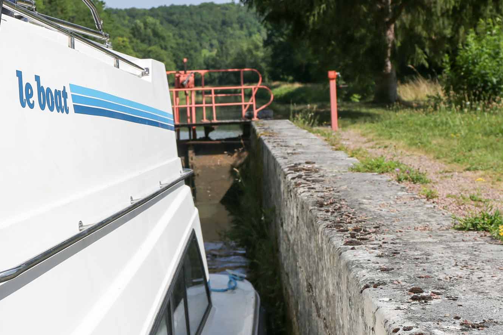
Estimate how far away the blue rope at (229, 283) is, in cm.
630.9
